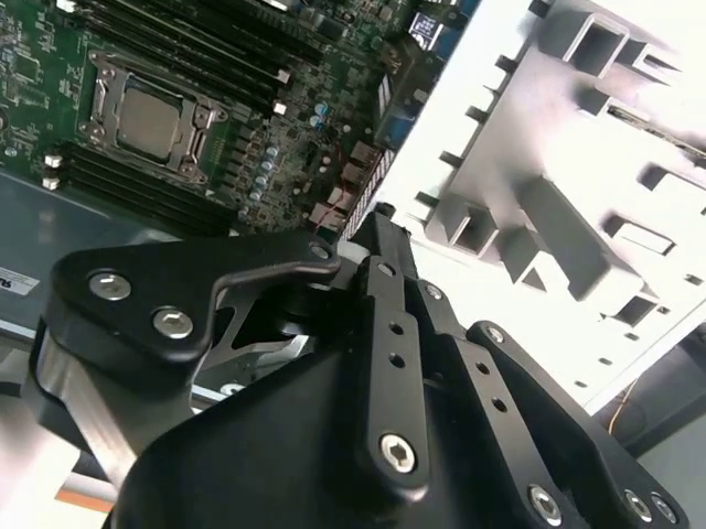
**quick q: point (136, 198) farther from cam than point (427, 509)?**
yes

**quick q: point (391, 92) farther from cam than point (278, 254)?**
yes

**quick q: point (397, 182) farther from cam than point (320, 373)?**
yes

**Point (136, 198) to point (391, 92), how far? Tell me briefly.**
Roughly 24.2 cm.

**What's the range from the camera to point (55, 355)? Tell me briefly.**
The camera is 7.5 cm from point (55, 355).

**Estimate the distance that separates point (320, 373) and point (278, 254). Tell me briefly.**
Around 3.5 cm, point to point.

